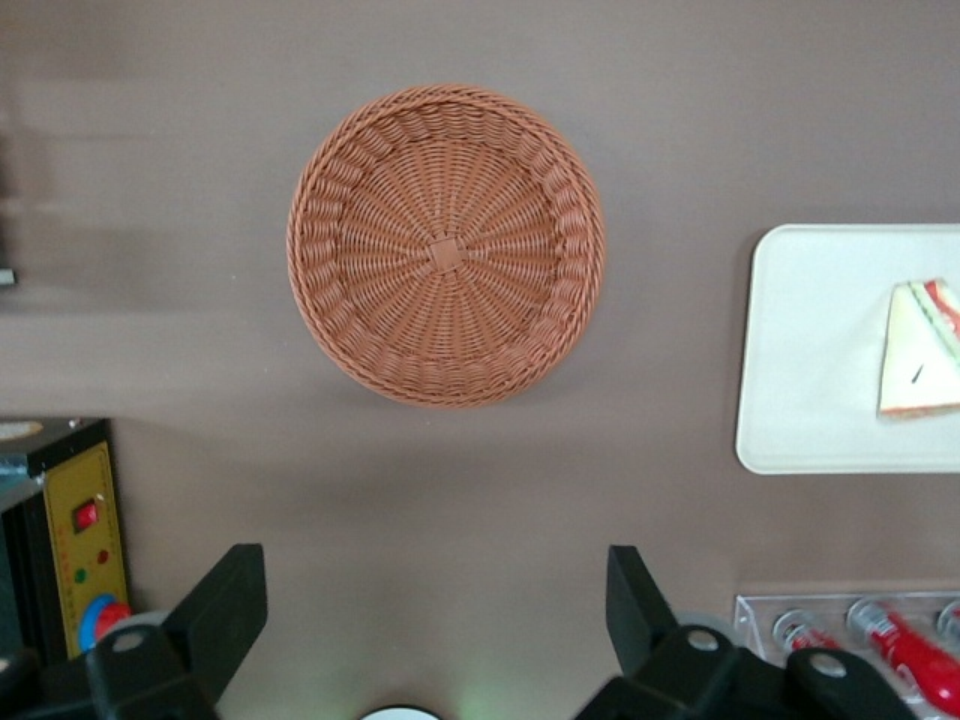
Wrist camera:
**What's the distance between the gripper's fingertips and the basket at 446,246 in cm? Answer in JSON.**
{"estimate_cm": 44.8}

